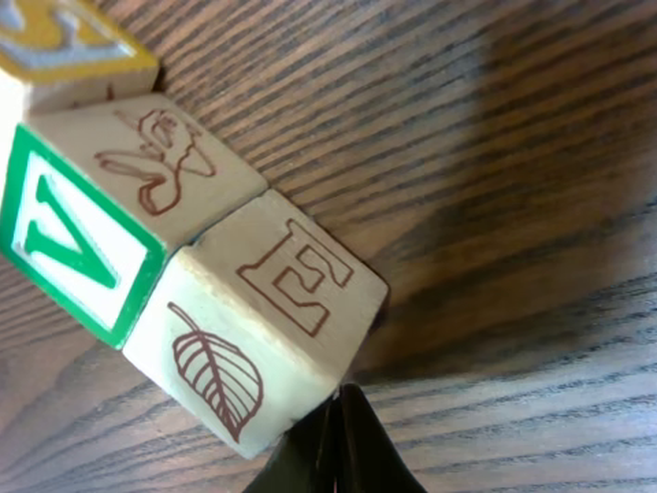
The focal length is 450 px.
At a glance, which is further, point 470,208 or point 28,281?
point 28,281

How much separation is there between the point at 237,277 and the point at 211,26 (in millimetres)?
46

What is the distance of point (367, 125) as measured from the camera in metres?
0.08

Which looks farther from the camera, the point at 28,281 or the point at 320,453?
the point at 28,281

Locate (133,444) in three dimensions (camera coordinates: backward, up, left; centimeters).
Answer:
(-15.9, -7.1, 7.0)

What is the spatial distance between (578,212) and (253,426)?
0.06 metres

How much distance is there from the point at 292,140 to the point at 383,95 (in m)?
0.02

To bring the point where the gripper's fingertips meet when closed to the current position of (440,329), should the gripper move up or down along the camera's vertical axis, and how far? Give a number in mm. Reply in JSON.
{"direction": "up", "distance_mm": 18}

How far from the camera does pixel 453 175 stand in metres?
0.07

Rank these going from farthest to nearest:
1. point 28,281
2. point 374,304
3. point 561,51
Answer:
point 28,281 → point 374,304 → point 561,51

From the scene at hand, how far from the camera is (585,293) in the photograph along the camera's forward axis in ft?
0.25

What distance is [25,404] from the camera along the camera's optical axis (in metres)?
0.18

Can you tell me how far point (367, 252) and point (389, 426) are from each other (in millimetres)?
47

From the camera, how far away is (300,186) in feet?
0.28

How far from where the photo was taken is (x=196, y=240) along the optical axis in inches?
2.76

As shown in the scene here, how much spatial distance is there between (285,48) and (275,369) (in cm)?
5.3

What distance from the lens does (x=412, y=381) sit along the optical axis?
0.322 feet

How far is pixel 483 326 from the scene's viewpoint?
85 mm

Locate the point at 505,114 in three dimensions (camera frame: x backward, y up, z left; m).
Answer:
(-0.068, 0.020, -0.027)

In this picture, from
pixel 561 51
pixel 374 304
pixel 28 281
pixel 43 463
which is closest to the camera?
pixel 561 51

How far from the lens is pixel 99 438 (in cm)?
16.8

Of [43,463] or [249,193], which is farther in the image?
[43,463]

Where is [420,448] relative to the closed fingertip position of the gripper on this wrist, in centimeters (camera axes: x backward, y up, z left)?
(-1.1, -1.4, -2.1)

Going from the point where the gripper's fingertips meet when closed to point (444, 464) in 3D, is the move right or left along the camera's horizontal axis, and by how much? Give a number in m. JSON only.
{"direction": "right", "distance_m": 0.027}

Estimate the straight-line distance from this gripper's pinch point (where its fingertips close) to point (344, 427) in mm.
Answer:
22

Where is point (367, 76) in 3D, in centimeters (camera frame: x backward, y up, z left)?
(-7.3, 2.8, -0.6)

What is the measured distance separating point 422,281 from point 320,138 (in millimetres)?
33
